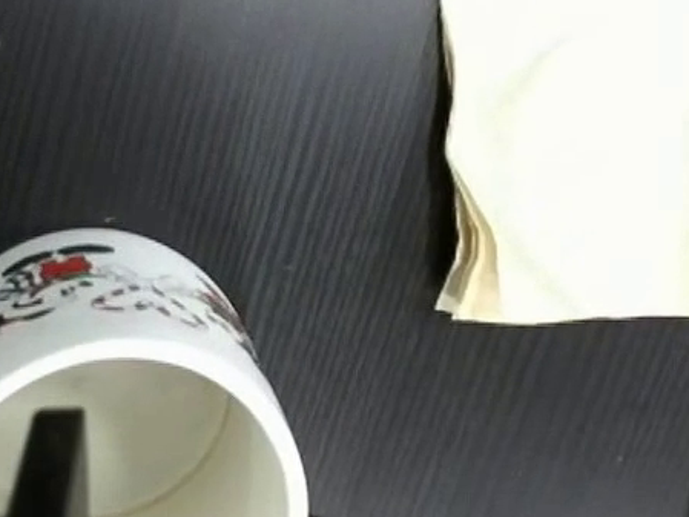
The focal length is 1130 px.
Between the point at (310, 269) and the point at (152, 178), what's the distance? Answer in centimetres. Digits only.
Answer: 5.9
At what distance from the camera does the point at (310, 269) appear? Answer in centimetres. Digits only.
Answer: 35.9
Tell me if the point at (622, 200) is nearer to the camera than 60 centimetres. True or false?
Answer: True.
